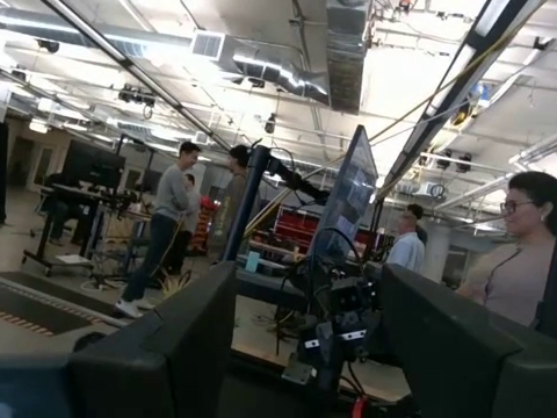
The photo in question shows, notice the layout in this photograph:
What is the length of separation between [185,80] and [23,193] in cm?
250.6

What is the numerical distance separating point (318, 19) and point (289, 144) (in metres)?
2.109

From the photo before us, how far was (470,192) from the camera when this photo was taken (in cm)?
446.8

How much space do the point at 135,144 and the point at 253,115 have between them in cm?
160.9

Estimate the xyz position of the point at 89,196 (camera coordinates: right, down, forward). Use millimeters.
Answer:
(-1975, -126, 3906)

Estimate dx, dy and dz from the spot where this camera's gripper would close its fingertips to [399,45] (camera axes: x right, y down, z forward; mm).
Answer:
(966, -1331, 2920)

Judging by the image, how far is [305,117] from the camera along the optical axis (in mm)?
4764

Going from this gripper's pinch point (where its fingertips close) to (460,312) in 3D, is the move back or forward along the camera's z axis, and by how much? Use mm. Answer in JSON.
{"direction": "back", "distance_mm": 37}

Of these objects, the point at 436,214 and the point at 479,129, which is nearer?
the point at 479,129

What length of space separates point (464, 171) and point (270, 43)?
107.02 inches

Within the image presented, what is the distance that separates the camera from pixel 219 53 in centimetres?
346.4

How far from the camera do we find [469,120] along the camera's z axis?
3.761 m

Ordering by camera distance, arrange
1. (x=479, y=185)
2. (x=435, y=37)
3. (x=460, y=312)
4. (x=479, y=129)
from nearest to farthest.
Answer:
1. (x=460, y=312)
2. (x=435, y=37)
3. (x=479, y=129)
4. (x=479, y=185)

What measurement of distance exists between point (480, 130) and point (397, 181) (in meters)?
1.006

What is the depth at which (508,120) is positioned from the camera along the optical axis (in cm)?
358.9

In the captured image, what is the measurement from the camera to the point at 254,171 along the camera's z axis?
3.613 feet

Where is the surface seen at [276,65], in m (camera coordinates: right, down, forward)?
(-0.017, -1.315, 3.460)

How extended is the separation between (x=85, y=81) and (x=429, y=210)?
4.650 meters

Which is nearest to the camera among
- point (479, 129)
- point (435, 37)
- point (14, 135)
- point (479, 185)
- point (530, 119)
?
point (435, 37)

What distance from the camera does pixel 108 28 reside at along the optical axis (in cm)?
363.6

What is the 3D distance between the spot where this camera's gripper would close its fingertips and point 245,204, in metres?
0.980

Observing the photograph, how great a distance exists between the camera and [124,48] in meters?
3.726

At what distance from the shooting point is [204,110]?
4.954 m

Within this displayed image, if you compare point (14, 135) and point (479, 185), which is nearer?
point (479, 185)

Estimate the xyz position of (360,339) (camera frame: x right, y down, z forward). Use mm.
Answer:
(126, 202, 579)

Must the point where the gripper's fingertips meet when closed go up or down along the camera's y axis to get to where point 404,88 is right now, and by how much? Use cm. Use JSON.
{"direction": "up", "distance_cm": 117.0}

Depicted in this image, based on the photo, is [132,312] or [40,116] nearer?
[132,312]
